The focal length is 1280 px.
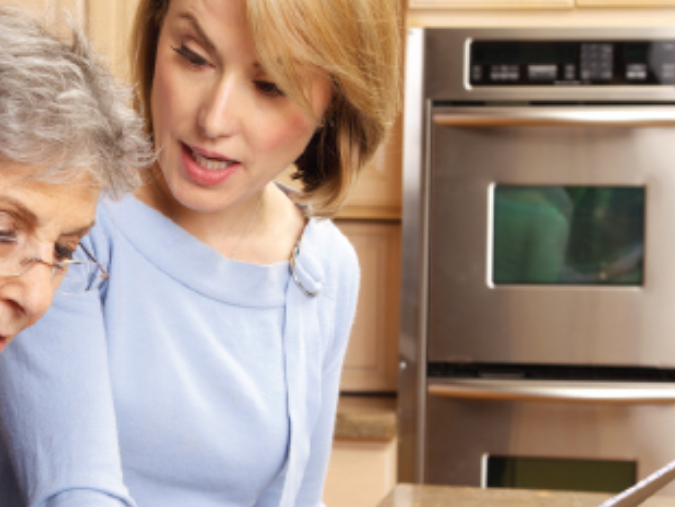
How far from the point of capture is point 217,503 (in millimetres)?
1175

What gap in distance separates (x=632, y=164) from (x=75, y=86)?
85.0 inches

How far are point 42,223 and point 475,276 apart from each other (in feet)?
6.95

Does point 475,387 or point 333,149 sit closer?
point 333,149

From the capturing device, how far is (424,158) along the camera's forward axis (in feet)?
9.62

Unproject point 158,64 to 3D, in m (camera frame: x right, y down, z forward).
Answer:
(-0.16, -0.17, 1.12)

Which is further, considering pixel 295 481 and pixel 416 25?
pixel 416 25

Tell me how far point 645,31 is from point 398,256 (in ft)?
2.77

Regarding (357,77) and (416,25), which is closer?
(357,77)

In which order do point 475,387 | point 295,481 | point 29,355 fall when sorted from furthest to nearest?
1. point 475,387
2. point 295,481
3. point 29,355

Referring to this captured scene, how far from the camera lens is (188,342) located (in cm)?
114

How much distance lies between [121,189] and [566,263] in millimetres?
2095

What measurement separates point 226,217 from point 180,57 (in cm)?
18

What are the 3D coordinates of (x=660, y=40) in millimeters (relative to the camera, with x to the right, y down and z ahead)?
(711, -469, 2883)

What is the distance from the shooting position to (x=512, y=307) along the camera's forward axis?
9.61ft

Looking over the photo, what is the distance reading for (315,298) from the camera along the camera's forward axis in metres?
1.26

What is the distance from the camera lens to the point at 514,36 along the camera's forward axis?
2914mm

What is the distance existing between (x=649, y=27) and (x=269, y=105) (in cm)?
198

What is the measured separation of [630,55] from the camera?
289 cm

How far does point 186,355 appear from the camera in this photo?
114 centimetres

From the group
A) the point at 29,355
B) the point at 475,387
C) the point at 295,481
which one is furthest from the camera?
the point at 475,387

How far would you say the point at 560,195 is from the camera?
2922 mm

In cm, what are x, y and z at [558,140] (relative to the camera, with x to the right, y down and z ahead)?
(49, -25, 290)
